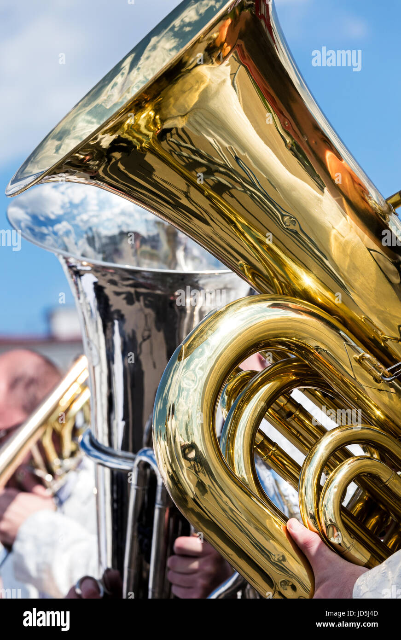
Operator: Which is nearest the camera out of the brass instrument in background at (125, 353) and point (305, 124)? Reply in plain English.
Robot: In the comparison between the brass instrument in background at (125, 353) and point (305, 124), the closer to the camera is point (305, 124).
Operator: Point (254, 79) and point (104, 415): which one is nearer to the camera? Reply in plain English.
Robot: Of point (254, 79) and point (104, 415), nearest the camera position is point (254, 79).
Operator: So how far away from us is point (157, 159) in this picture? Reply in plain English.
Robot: From the viewpoint of this photo, point (157, 159) is 0.841 m away.
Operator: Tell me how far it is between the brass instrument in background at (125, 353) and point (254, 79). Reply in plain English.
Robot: The straight-line distance between the brass instrument in background at (125, 353) and point (254, 79) is 0.516 m.
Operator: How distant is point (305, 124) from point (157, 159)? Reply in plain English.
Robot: The distance separating point (157, 159) and point (305, 124) is roughly 0.154 m.
